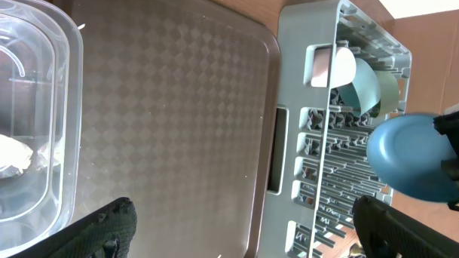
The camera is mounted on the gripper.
how far left or right do the fingers have to go to be in line with the napkin at (15, 156)
I need it in centimetres.
left by 17.1 centimetres
I'd like the distance from the camera to the napkin at (15, 156). I need it in centimetres.
18.3 centimetres
